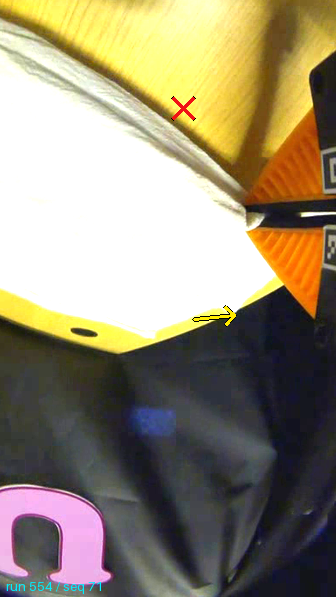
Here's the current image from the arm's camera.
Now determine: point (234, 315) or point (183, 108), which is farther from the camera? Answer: Point (234, 315).
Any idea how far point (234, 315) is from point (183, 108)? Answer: 27.2 in.
